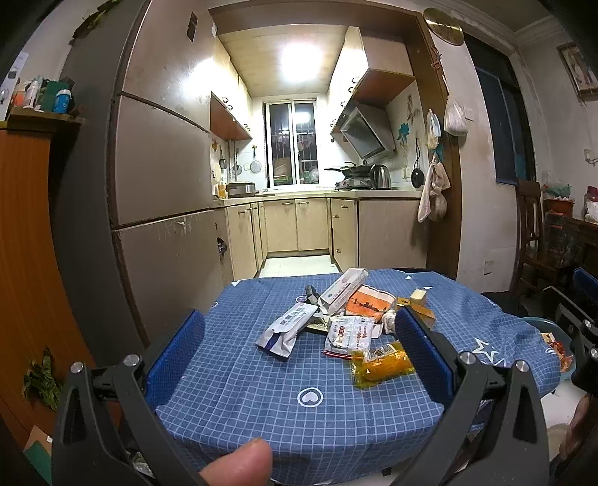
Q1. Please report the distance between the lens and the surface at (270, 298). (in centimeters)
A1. Looks like 60.0 centimeters.

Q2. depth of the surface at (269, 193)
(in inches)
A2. Depth: 119.7 inches.

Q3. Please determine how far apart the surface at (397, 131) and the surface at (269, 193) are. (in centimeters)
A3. 186.3 centimeters

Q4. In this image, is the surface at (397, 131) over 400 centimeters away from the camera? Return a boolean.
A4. false

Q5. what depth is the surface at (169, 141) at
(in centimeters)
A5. It's roughly 58.2 centimeters from the lens.

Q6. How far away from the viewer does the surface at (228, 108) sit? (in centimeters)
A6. Maybe 174.7 centimeters.

